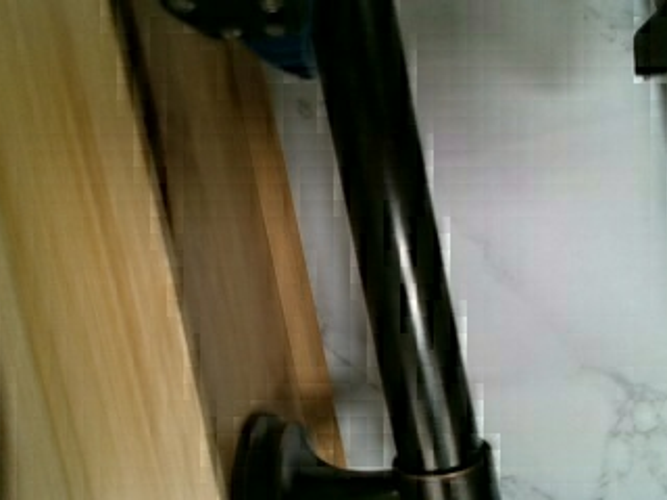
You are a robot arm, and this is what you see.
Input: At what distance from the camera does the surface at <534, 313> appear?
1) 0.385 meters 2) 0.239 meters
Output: 2
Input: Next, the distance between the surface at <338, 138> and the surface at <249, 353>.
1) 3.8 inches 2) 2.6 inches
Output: 2
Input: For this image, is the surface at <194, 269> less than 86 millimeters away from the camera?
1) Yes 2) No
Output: 2
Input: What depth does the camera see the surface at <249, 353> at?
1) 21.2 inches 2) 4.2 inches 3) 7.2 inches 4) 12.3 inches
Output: 3
